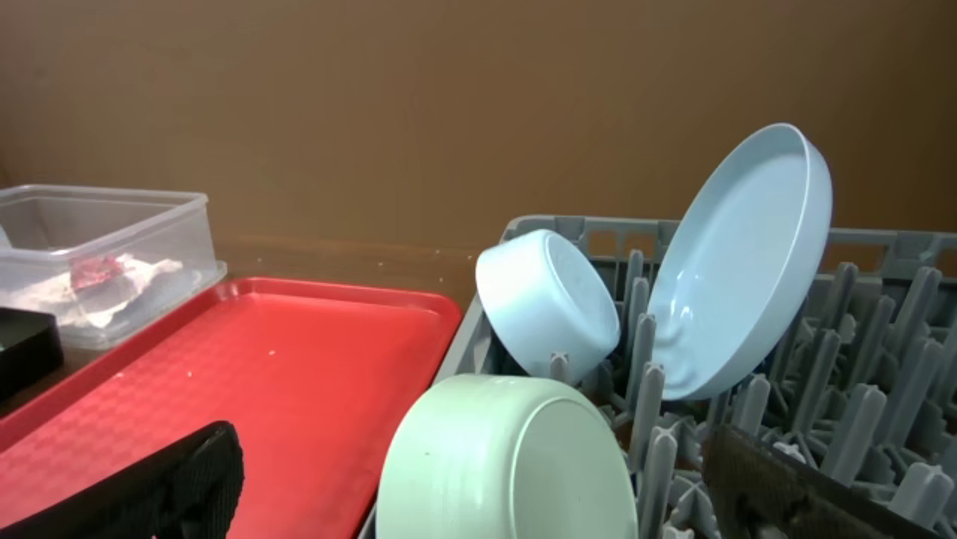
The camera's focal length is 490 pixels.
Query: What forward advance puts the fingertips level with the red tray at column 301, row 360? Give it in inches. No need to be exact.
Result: Looks like 11 in.
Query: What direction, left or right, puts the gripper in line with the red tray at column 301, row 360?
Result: It's left for the red tray at column 301, row 360.
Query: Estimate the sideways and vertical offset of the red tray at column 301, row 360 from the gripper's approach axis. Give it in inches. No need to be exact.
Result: It's 6 in to the left and 7 in down in the gripper's frame.
